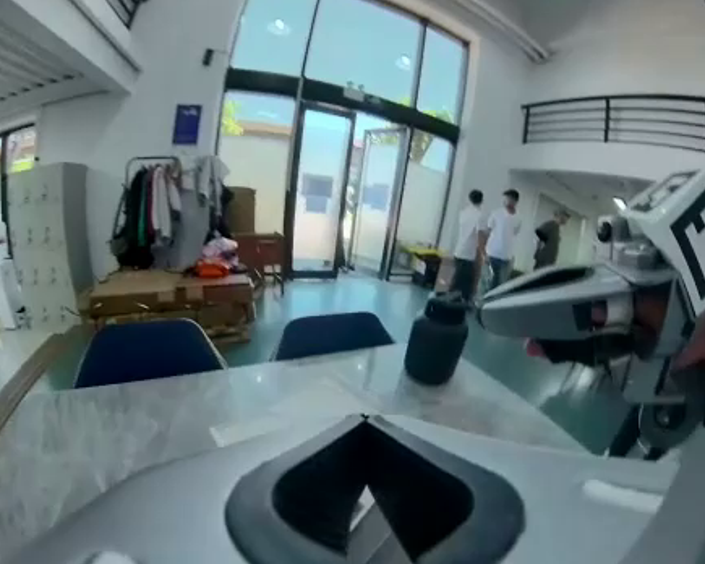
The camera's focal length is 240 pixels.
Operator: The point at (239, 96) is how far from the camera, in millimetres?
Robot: 2309 millimetres from the camera.
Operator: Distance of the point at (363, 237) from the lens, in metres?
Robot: The depth is 3.485 metres.
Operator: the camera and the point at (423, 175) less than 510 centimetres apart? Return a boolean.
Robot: true
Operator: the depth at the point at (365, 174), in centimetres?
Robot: The camera is 317.7 centimetres from the point at (365, 174).
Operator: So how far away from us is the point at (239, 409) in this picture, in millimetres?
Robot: 417 millimetres or so.
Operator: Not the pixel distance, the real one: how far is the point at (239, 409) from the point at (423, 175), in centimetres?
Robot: Looks like 371.1 centimetres.
